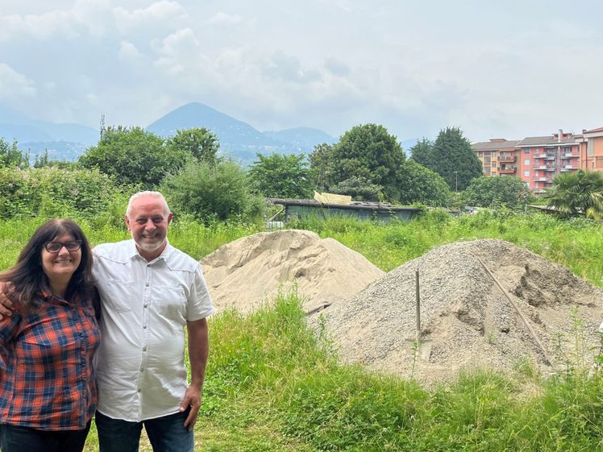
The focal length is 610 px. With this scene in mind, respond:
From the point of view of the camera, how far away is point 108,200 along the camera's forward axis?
19879mm

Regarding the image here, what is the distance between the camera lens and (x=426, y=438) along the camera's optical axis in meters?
3.91

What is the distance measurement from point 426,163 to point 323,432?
2626 inches

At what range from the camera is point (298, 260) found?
10.2 m

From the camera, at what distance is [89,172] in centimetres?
2482

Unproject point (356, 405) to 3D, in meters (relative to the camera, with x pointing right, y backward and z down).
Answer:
(0.41, -4.45, 1.32)

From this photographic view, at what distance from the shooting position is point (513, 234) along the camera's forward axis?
16.2 metres

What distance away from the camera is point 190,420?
2.72m

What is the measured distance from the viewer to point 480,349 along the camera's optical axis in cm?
559

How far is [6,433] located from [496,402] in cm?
320

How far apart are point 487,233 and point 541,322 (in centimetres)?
1017

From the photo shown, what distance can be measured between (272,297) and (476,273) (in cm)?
293

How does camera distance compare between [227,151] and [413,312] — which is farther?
[227,151]

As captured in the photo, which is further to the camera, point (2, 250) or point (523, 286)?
point (2, 250)

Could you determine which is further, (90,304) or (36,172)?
(36,172)

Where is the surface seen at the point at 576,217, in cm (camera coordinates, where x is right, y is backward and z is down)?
(1229, -2664, -36)

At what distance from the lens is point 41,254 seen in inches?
97.3

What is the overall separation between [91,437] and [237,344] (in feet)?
6.26

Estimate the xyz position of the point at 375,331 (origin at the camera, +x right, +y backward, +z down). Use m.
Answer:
(0.76, -6.21, 1.08)

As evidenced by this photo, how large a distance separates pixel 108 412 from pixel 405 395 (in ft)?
8.29

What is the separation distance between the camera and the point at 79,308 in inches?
99.4

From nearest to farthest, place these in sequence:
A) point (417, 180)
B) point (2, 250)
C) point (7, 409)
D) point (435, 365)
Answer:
point (7, 409) → point (435, 365) → point (2, 250) → point (417, 180)

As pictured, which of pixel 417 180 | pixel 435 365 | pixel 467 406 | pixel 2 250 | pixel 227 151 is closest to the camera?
pixel 467 406
